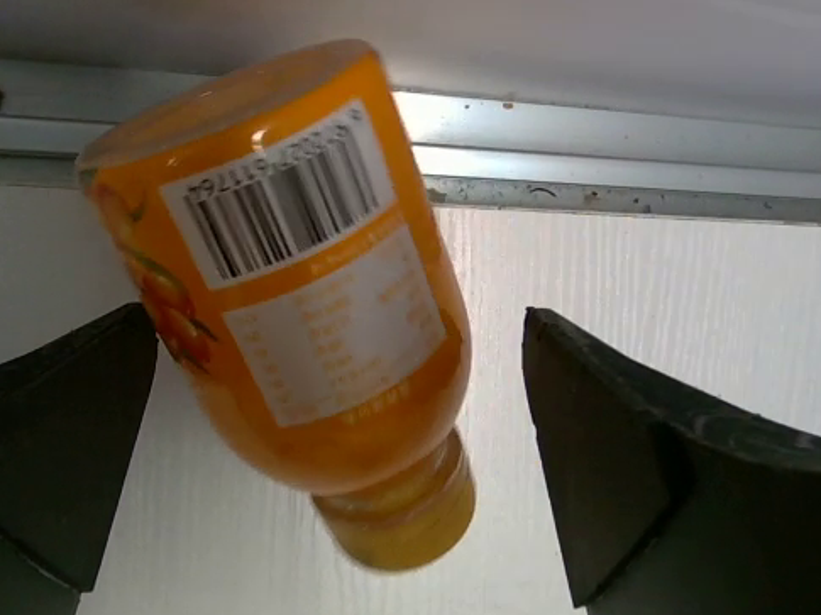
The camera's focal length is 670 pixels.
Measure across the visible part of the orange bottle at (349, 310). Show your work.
True span ≈ 4.9 cm
Edge pixels: (191, 377), (451, 267)
Apparent span = √((451 - 191)² + (377 - 267)²) = 282 px
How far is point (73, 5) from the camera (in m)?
0.144
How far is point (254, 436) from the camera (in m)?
0.109
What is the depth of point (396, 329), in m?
0.108
